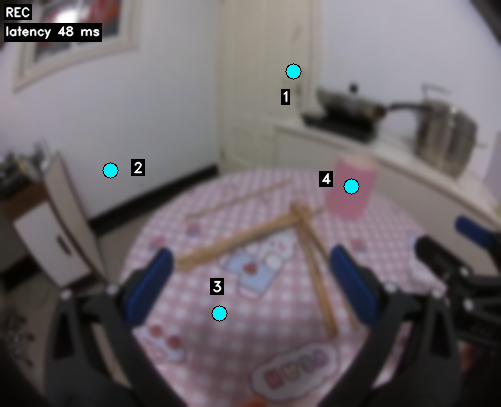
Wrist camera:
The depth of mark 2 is 1178 millimetres.
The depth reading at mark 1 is 1006 millimetres.
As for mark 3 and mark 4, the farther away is mark 4.
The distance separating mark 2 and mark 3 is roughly 1464 millimetres.
